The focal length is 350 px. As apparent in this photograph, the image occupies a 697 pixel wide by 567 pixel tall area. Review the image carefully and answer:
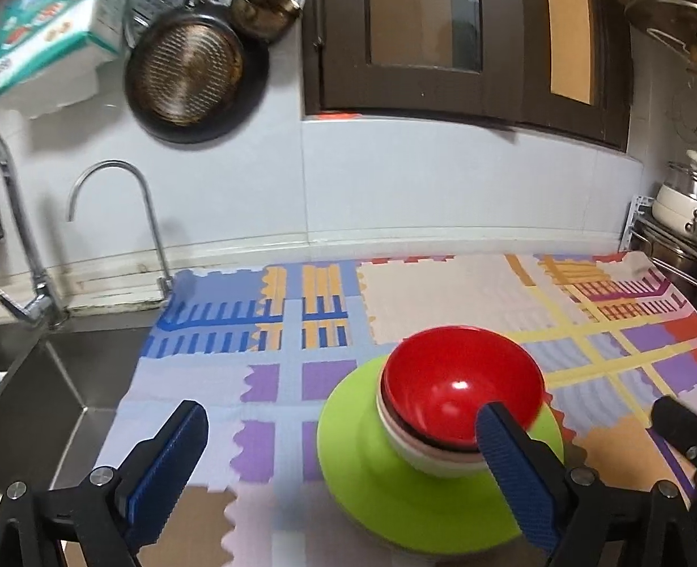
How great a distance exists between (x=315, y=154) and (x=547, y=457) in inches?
19.77

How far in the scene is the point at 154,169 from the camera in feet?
1.540

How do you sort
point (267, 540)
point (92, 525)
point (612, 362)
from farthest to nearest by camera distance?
point (612, 362) > point (267, 540) > point (92, 525)

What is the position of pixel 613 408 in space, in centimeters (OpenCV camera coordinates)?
(29.9, 13.3, 28.6)

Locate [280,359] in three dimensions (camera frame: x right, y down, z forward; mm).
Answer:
(-77, 85, 381)

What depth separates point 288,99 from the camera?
453mm

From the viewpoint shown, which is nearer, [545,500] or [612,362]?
[545,500]

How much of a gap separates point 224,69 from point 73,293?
0.496m

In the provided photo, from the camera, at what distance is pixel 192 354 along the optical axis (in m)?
0.385

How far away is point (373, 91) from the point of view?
0.495 m

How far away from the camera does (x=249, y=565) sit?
178 millimetres

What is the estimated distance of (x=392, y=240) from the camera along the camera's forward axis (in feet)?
1.891

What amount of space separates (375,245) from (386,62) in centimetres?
31.7

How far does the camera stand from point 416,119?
1.639 ft

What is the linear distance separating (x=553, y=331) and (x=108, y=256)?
73.7 cm

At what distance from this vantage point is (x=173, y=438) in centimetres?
8.1

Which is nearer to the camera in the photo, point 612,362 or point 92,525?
point 92,525

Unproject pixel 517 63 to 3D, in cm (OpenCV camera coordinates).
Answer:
(26.3, -34.7, 41.6)

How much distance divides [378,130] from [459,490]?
1.562 ft

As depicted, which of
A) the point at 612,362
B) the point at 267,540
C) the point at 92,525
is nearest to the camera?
the point at 92,525

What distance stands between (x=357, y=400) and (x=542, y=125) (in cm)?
62.6

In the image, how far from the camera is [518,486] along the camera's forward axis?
2.82 inches

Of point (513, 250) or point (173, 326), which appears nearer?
point (173, 326)
